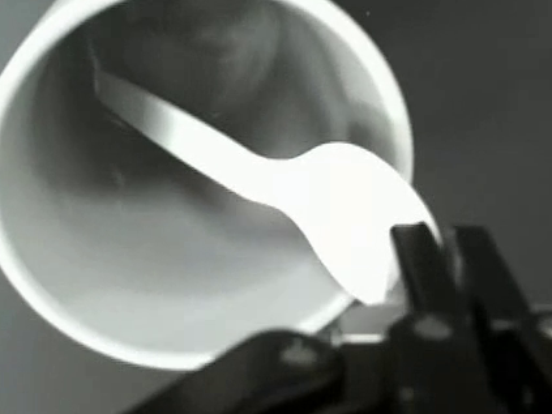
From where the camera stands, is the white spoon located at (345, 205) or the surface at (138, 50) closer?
The white spoon located at (345, 205), I think.

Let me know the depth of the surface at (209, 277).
Approximately 23.2 cm.

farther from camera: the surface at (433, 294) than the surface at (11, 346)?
No.

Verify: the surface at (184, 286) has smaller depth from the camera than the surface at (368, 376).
No.

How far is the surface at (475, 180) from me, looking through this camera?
Roughly 32.1 cm from the viewpoint.

